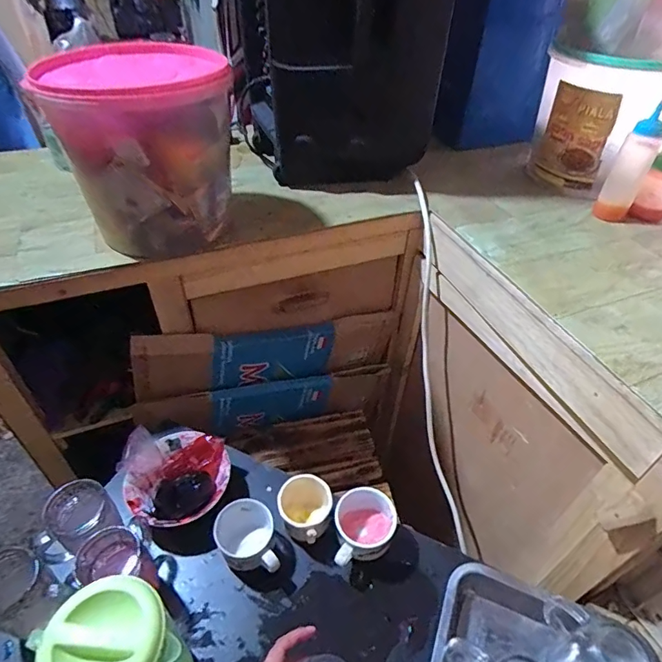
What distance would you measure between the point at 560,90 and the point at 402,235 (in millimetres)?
377

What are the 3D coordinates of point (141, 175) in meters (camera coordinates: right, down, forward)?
(-0.258, -0.212, 0.613)

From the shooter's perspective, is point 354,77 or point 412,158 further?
point 412,158

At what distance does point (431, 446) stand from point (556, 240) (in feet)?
1.555

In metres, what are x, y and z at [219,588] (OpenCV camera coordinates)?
(-0.158, 0.364, 0.636)

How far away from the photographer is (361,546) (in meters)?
0.623

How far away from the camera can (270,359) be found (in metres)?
0.892

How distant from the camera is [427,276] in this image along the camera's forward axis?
851 mm

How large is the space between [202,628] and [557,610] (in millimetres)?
467

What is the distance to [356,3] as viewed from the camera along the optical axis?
68.4 centimetres

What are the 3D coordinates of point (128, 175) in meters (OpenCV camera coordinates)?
(-0.265, -0.203, 0.589)

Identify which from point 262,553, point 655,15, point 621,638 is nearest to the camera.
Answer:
point 621,638

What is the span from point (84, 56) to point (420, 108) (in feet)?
1.896

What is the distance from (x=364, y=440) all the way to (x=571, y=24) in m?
0.855

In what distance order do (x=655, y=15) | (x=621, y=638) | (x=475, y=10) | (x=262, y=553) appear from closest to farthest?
(x=621, y=638) < (x=262, y=553) < (x=655, y=15) < (x=475, y=10)

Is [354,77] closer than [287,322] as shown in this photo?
Yes

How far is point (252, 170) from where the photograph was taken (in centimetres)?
94.3

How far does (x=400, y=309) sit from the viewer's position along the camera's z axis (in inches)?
38.43

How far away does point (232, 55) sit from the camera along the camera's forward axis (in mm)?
1243

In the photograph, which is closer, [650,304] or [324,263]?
[650,304]

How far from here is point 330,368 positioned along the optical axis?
96.9 cm

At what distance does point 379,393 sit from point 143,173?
0.712 metres

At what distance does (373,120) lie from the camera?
2.762 feet
